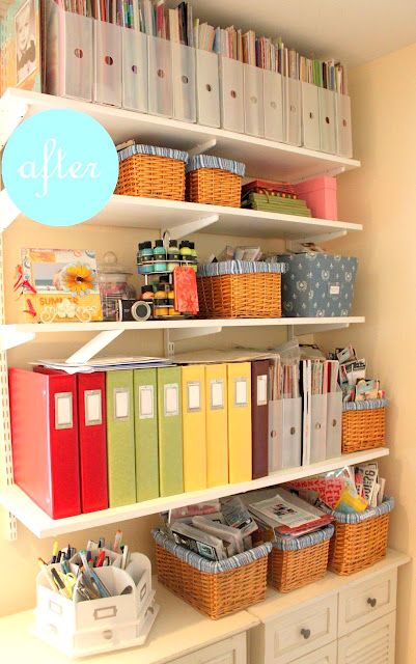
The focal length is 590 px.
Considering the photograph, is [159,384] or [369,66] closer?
[159,384]

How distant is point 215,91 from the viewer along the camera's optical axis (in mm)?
1716

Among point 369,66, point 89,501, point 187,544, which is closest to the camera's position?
point 89,501

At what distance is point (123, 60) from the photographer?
154 cm

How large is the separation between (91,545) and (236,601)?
443mm

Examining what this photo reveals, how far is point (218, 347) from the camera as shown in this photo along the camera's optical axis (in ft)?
6.97

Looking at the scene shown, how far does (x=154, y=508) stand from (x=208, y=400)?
0.33 meters

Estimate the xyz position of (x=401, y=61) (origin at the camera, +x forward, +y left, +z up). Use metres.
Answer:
(2.07, -0.68, 0.95)

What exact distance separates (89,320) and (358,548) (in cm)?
119

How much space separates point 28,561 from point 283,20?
6.03 ft

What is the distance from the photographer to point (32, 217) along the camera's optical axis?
132 centimetres

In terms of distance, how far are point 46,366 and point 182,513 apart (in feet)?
2.15

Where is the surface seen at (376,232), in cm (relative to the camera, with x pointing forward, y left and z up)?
(219, -63, 37)

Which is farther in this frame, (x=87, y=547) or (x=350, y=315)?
(x=350, y=315)

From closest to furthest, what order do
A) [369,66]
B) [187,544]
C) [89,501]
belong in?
[89,501], [187,544], [369,66]

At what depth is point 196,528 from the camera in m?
1.78

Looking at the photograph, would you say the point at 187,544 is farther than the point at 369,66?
No

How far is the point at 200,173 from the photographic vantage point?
171cm

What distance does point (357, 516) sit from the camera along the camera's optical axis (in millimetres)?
1934

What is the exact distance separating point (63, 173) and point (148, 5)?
62 cm

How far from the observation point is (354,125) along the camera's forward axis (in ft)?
7.38

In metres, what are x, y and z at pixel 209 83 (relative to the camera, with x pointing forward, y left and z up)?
(1.70, 0.00, 0.72)

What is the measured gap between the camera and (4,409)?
1.65 metres
